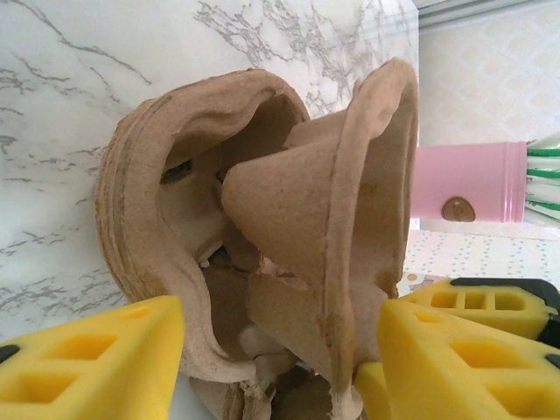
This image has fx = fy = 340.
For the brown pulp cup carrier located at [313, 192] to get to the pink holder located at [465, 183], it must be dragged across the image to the right.
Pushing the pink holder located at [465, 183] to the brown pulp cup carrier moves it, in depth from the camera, closer
